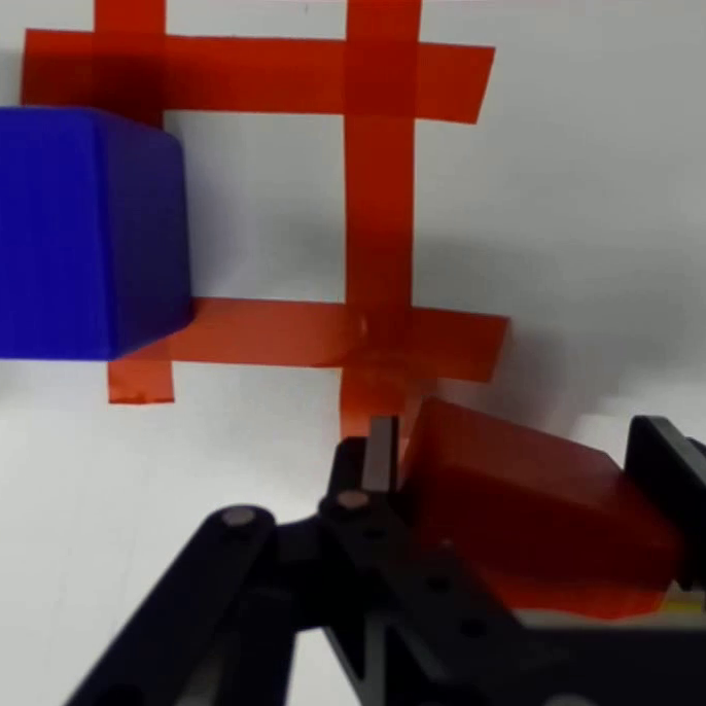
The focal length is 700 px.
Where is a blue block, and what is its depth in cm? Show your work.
Position in the image: (29, 197)
Edges: (22, 107), (24, 358)
Size in pixels = sqrt((24 - 22)**2 + (358 - 107)**2) = 251 px
Real size ~ 4.9 cm
Depth = focal length * real size / size in pixels = 700 * 4.9 / 251 = 13.7 cm
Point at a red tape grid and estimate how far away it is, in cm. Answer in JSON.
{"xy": [376, 78], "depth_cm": 17.7}
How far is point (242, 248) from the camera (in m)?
0.188
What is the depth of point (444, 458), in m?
0.137
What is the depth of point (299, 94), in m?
0.179
